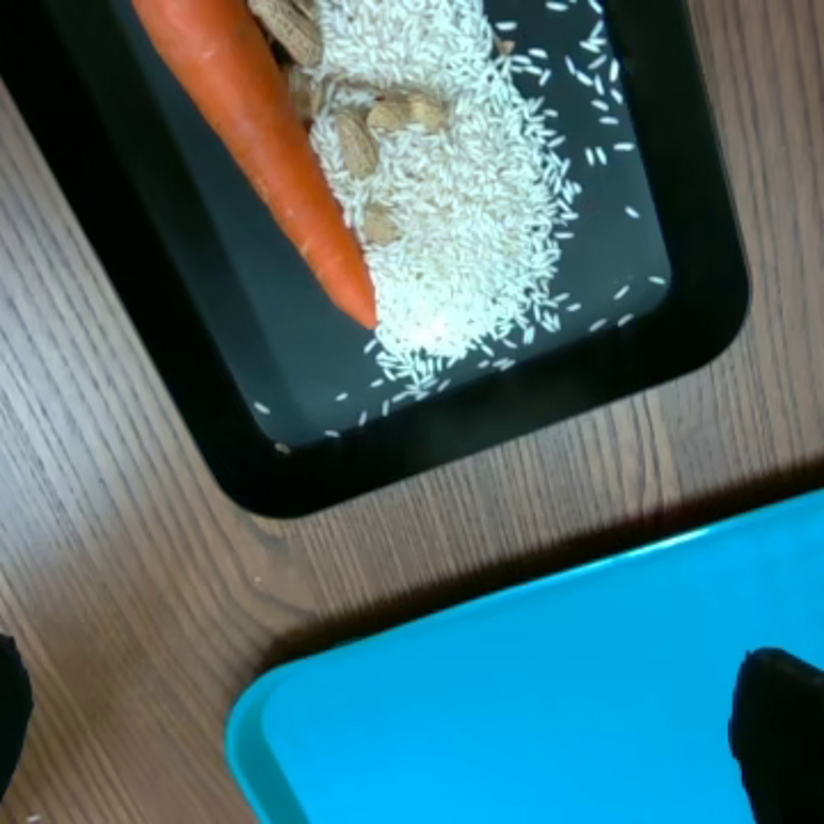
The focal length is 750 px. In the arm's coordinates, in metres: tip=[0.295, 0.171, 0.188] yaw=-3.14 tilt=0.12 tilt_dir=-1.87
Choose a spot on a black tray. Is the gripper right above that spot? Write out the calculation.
Black tray: at (250, 339)
Going straight down, the gripper lands at: (364, 330)
Error right in the image ~ -0.042 m
Error up in the image ~ -0.005 m
Image right, in the arm's axes = (cos(yaw), sin(yaw)) = (cos(-3.14), sin(-3.14)) = (-1.000, -0.002)
Image up, in the arm's axes = (-sin(yaw), cos(yaw)) = (0.002, -1.000)
Move = error right * image right + error up * image up = -0.042 * (-1.000, -0.002) + (-0.005) * (0.002, -1.000) = (0.042, 0.005) m
Target = tip + move = (0.295, 0.171) + (0.042, 0.005) = (0.337, 0.176) m
Distance to move = sqrt(0.042**2 + 0.005**2) = 0.042 m
Lined up (within 0.02 m)? 0.042 >= 0.02, so no
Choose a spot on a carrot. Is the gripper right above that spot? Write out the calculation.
Carrot: at (204, 33)
Going straight down, the gripper lands at: (364, 330)
Error right in the image ~ -0.047 m
Error up in the image ~ 0.095 m
Image right, in the arm's axes = (cos(yaw), sin(yaw)) = (cos(-3.14), sin(-3.14)) = (-1.000, -0.002)
Image up, in the arm's axes = (-sin(yaw), cos(yaw)) = (0.002, -1.000)
Move = error right * image right + error up * image up = -0.047 * (-1.000, -0.002) + 0.095 * (0.002, -1.000) = (0.047, -0.095) m
Target = tip + move = (0.295, 0.171) + (0.047, -0.095) = (0.342, 0.076) m
Distance to move = sqrt(0.047**2 + (-0.095)**2) = 0.106 m
Lined up (within 0.02 m)? 0.106 >= 0.02, so no
